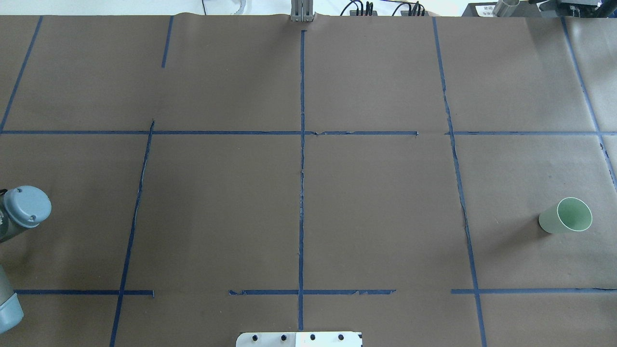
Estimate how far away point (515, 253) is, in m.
0.79
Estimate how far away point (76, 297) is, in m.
0.74
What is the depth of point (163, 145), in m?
0.88
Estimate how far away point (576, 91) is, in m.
0.94
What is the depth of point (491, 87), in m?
0.95
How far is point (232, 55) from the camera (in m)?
0.98
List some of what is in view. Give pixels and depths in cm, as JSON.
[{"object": "aluminium frame post", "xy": [301, 10], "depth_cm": 99.2}, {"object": "small metal cup", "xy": [503, 8], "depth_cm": 107.7}]
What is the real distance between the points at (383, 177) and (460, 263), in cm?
26.8
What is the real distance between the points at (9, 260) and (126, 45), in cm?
63.8
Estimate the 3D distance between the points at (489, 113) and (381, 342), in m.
0.66
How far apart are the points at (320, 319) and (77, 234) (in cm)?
60.4
